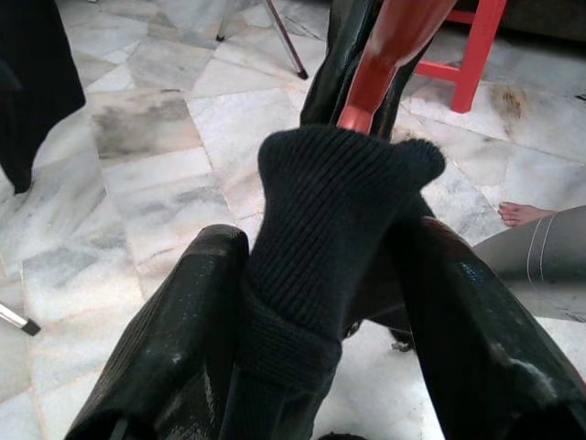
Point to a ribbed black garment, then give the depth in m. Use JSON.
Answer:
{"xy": [325, 230], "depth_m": 0.073}

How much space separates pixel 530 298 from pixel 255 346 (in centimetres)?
34.6

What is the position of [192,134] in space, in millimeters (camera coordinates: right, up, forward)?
(-315, 259, 1107)

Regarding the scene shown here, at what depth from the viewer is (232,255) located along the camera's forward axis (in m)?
0.076

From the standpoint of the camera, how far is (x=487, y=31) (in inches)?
36.69

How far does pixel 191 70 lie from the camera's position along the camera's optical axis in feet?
4.150

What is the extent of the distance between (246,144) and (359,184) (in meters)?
1.044

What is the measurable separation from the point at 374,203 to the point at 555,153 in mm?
1202

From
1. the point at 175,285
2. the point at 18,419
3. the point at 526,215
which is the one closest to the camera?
the point at 175,285

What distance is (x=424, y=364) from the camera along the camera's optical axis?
76 mm

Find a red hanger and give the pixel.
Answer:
(385, 55)

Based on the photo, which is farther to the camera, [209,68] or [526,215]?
[209,68]

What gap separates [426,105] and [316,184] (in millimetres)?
1208

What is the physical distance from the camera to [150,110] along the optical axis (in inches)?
45.70

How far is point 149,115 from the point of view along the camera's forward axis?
114.9 cm

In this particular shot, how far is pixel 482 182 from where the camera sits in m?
0.985

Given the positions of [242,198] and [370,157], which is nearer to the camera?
[370,157]

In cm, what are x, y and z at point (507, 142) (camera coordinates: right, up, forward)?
(60.9, 22.5, 105.7)

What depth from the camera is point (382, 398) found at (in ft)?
2.345
